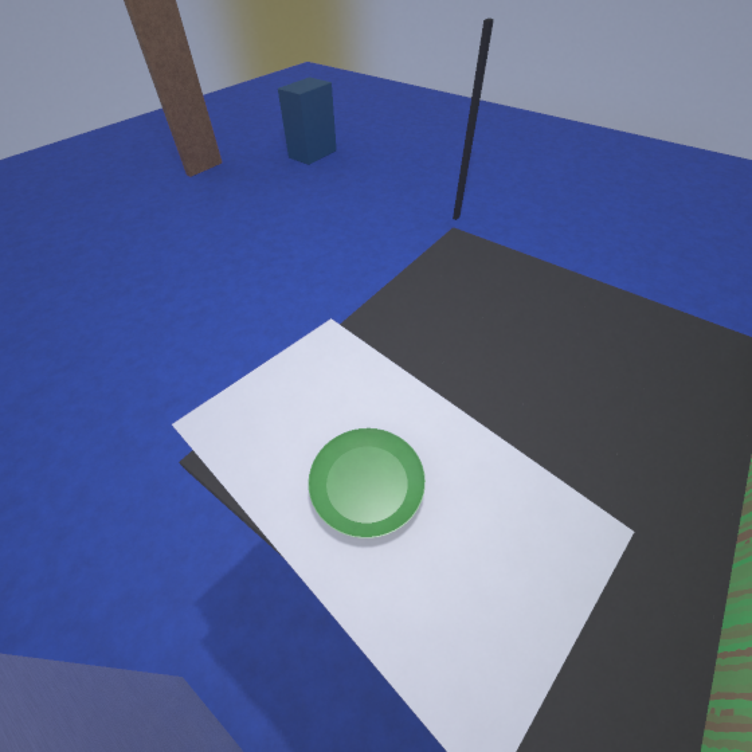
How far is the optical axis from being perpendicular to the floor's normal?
51°

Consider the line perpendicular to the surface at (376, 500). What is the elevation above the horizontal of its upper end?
90°

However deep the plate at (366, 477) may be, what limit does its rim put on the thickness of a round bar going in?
18.8 cm

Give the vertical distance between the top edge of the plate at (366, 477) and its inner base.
1.7 cm

